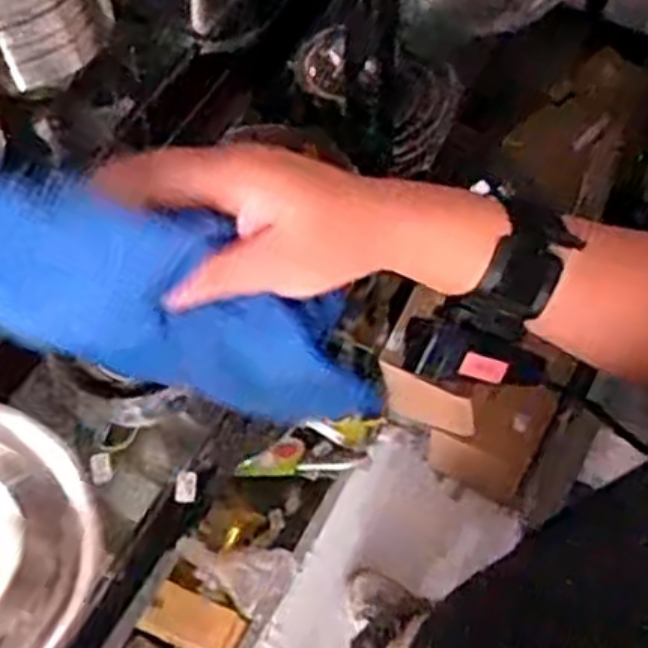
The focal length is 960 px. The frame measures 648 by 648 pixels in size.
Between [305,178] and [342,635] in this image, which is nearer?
[305,178]

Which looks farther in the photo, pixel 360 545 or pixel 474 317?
pixel 360 545

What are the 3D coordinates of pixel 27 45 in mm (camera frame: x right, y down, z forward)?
(-189, -178, 633)

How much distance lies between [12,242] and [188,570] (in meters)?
1.037

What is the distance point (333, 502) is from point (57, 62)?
1.074m

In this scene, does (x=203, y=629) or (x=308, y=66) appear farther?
(x=203, y=629)

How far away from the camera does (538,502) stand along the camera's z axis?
58.47 inches

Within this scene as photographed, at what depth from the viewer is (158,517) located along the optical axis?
1.387 metres

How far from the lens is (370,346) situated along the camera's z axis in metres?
0.483

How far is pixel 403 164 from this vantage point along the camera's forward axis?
45.49 inches

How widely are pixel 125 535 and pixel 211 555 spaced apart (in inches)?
4.97

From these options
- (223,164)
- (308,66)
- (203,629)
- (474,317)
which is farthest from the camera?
(203,629)

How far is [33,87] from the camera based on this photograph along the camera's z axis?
0.653m

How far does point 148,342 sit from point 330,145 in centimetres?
73.5

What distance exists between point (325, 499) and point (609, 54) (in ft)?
2.803

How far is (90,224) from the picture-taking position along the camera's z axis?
0.409m

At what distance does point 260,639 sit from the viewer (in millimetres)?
1465

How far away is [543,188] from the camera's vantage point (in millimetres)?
1595

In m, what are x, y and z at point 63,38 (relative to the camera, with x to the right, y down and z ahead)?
(-0.172, -0.189, 0.654)

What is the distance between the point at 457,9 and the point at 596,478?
70.7 cm

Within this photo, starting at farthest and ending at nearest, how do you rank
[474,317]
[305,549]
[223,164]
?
[305,549] → [474,317] → [223,164]

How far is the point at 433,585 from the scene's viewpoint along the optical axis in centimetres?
158.5

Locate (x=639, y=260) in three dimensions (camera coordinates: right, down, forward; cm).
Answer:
(15.9, -3.2, 47.8)
